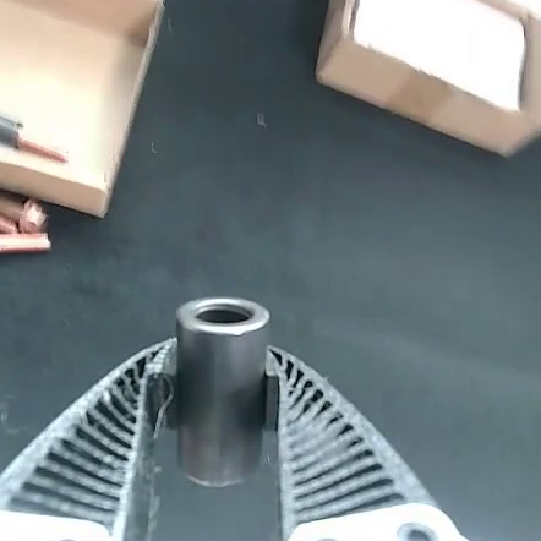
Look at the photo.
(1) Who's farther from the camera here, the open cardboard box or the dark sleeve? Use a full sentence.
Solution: Looking at the open cardboard box and the dark sleeve, the one further back is the open cardboard box.
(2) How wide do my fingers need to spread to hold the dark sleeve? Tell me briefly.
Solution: Width-wise, the dark sleeve comes in at 2.0 cm.
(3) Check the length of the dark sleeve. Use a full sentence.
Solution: The span of the dark sleeve along its longest direction is 4.2 cm.
